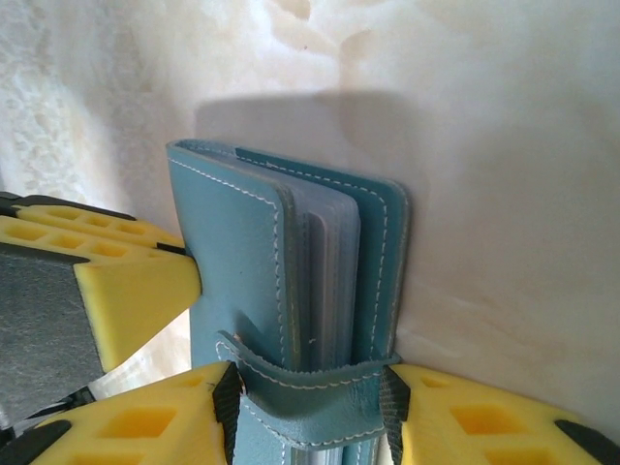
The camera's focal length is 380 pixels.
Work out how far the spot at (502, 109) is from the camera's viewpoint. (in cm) 6.1 centimeters.
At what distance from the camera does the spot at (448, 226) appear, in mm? 73 millimeters.
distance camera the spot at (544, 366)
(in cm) 6.7 centimeters.
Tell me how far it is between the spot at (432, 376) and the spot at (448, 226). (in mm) 32 millimeters.
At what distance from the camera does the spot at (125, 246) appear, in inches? 4.9 inches.
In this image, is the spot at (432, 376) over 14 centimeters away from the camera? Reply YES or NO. NO.
